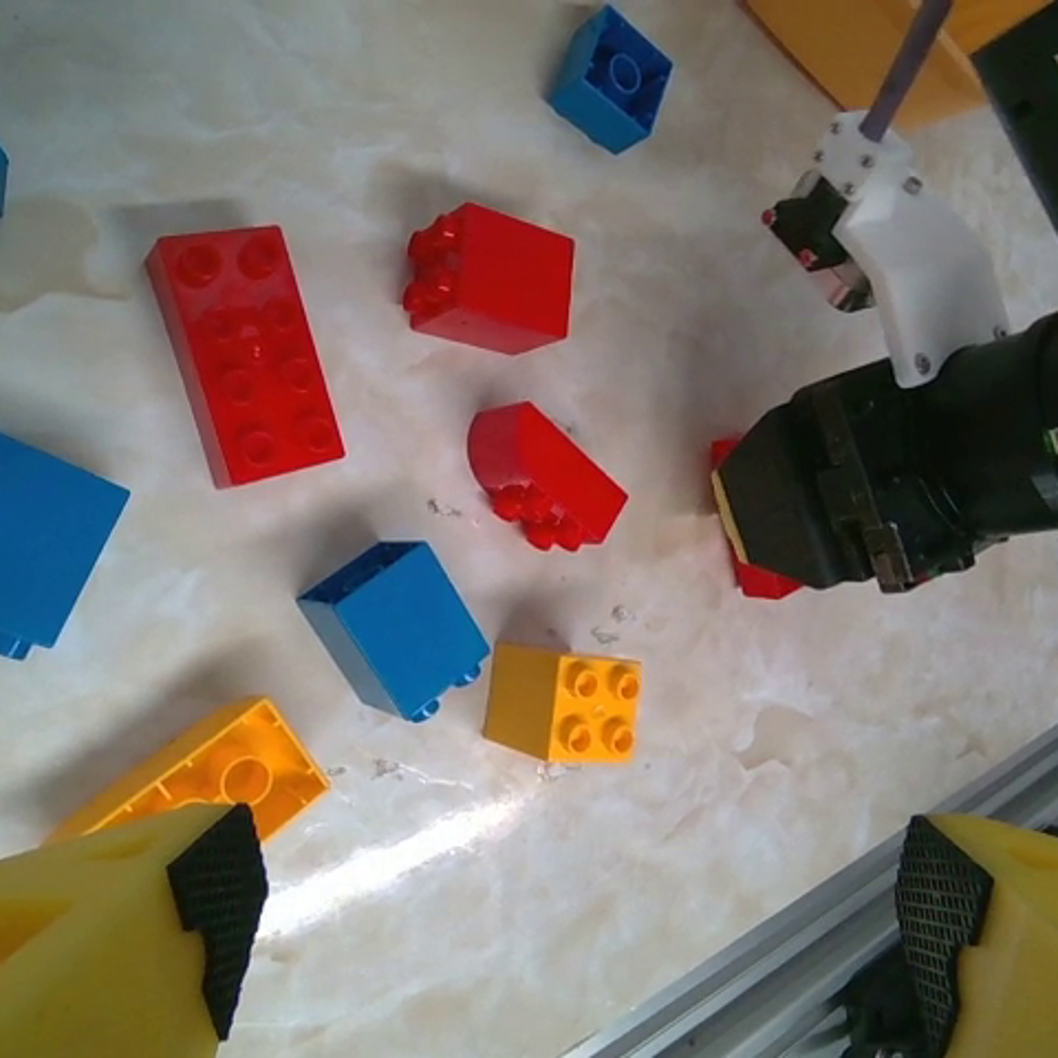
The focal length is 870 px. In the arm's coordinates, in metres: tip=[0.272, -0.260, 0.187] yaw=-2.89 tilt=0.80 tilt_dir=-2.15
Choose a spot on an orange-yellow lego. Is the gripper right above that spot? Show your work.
Orange-yellow lego: pixel (560, 706)
Where the gripper would land: (186, 687)
Gap right in the picture ~ 0.095 m
Gap up in the picture ~ -0.008 m
Picture right, in the arm's axes = (cos(yaw), sin(yaw)) = (cos(-2.89), sin(-2.89)) = (-0.969, -0.249)
Picture up, in the arm's axes = (-sin(yaw), cos(yaw)) = (0.249, -0.969)
Move = gap right * picture right + gap up * picture up = 0.095 * (-0.969, -0.249) + (-0.008) * (0.249, -0.969) = (-0.094, -0.016) m
New position = tip + move = (0.272, -0.260) + (-0.094, -0.016) = (0.178, -0.276) m
Distance to move = sqrt((-0.094)**2 + (-0.016)**2) = 0.095 m
Lined up (within 0.02 m)? 0.095 >= 0.02, so no
